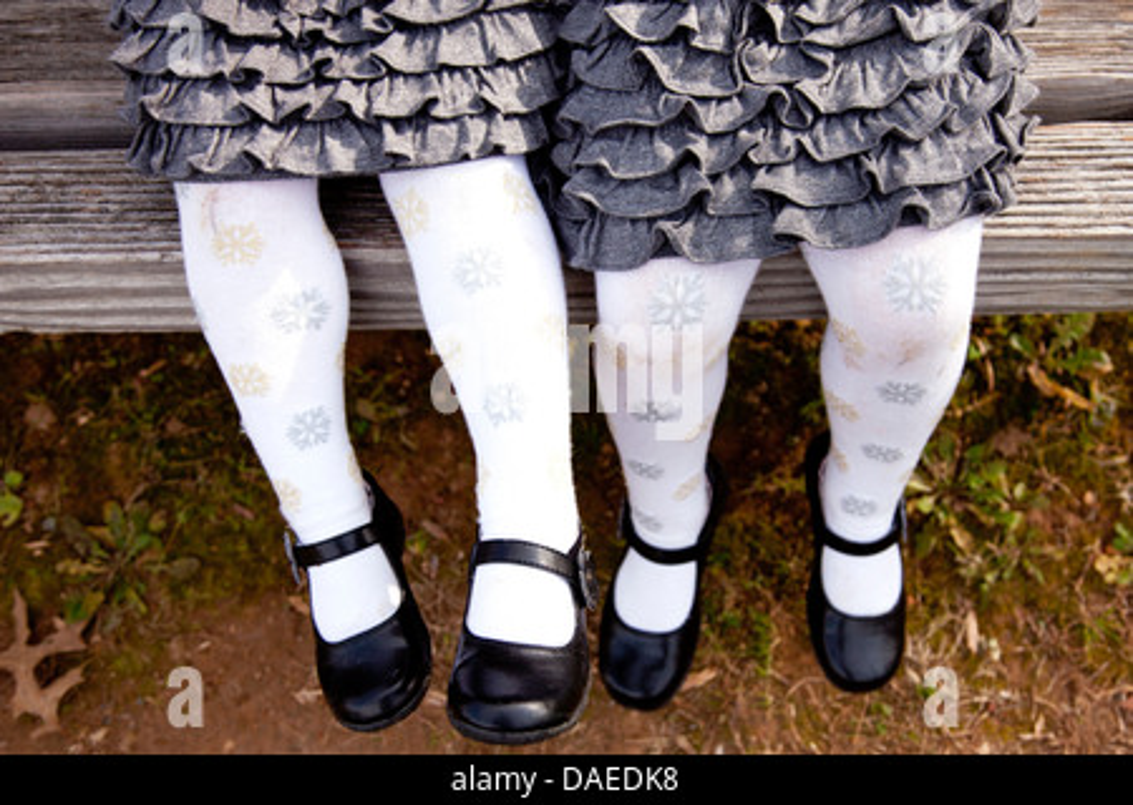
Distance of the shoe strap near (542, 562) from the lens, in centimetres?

70.6 centimetres, roughly.

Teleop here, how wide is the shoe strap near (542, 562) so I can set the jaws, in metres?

It measures about 0.010 metres.

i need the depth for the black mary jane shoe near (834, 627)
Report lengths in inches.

The depth is 34.8 inches.

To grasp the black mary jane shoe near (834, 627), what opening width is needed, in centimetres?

Just about 5.9 centimetres.

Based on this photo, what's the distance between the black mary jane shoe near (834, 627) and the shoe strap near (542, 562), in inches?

About 10.1 inches.

